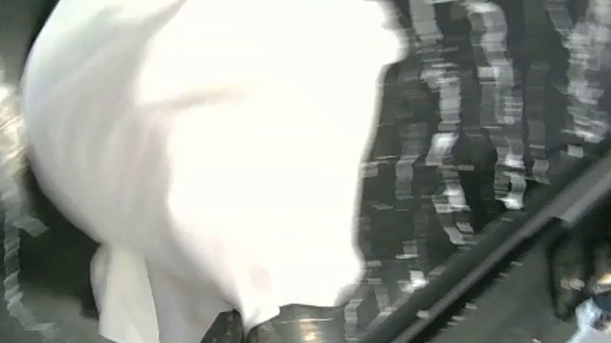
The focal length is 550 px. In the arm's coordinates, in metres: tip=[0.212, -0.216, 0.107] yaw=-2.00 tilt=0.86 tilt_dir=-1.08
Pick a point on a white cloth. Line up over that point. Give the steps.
White cloth: at (201, 101)
Where the gripper would land: (139, 271)
Gap right in the image ~ 0.028 m
Gap up in the image ~ 0.063 m
Image right, in the arm's axes = (cos(yaw), sin(yaw)) = (cos(-2.00), sin(-2.00)) = (-0.416, -0.909)
Image up, in the arm's axes = (-sin(yaw), cos(yaw)) = (0.909, -0.416)
Move = gap right * image right + gap up * image up = 0.028 * (-0.416, -0.909) + 0.063 * (0.909, -0.416) = (0.046, -0.052) m
Target = tip + move = (0.212, -0.216) + (0.046, -0.052) = (0.258, -0.268) m
Distance to move = sqrt(0.046**2 + (-0.052)**2) = 0.069 m
Lined up already (within 0.02 m)? 0.069 >= 0.02, so no
